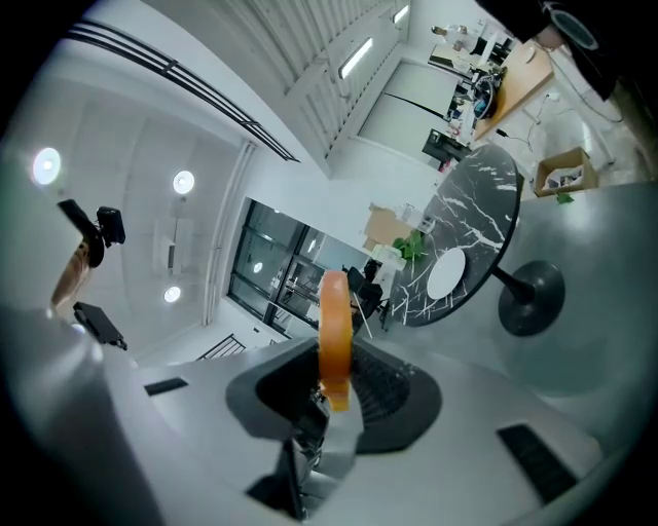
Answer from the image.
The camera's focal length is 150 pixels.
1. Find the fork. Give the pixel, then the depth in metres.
No fork in view, so I can't say.
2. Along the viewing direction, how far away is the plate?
Roughly 0.37m
